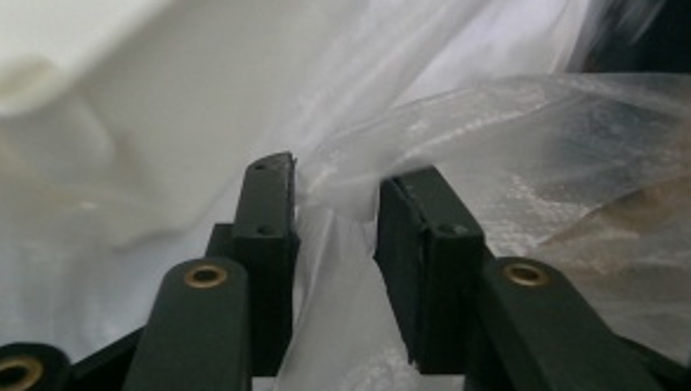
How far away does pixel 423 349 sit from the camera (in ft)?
0.268

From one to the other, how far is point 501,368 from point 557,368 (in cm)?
1.4

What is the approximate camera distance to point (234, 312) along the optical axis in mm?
64

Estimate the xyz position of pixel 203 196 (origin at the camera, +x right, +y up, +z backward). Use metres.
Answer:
(-0.053, 0.000, -0.190)

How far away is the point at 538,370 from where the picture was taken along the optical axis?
0.058 meters

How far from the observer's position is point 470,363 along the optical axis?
0.264ft

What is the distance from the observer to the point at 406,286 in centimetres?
8.5

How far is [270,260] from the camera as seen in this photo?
0.076 metres

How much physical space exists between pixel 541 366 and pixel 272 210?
0.147 feet

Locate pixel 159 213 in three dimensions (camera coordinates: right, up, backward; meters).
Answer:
(-0.067, -0.006, -0.179)

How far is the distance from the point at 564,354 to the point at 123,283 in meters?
0.155

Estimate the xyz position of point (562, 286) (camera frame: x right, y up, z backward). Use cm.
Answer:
(3.0, -1.2, -7.3)

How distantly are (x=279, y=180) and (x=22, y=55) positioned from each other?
0.217 metres

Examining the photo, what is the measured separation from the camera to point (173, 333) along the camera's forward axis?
0.059 metres

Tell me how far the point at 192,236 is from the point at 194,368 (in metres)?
0.140

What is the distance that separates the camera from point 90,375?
0.061 m

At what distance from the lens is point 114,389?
0.212 ft
